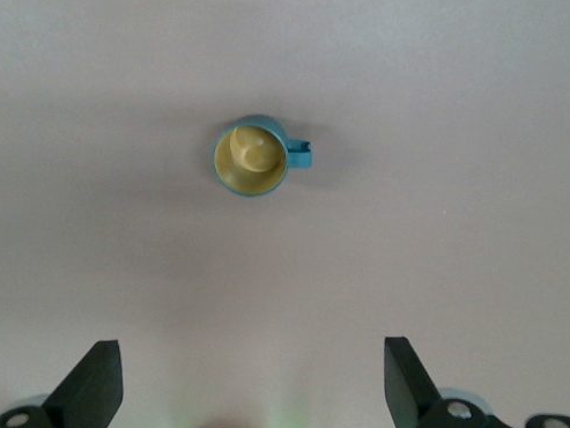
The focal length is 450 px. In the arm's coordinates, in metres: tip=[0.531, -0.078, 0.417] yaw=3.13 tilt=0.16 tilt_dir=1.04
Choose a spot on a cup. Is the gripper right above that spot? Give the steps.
Cup: at (254, 153)
Spot straight below the gripper: (294, 160)
Gap right in the image ~ -0.052 m
Gap up in the image ~ -0.005 m
Image right, in the arm's axes = (cos(yaw), sin(yaw)) = (cos(3.13), sin(3.13)) = (-1.000, 0.012)
Image up, in the arm's axes = (-sin(yaw), cos(yaw)) = (-0.012, -1.000)
Move = gap right * image right + gap up * image up = -0.052 * (-1.000, 0.012) + (-0.005) * (-0.012, -1.000) = (0.052, 0.004) m
Target = tip + move = (0.531, -0.078) + (0.052, 0.004) = (0.583, -0.074) m
Length of the move = sqrt(0.052**2 + 0.004**2) = 0.052 m
Lined up (within 0.02 m)? 0.052 >= 0.02, so no
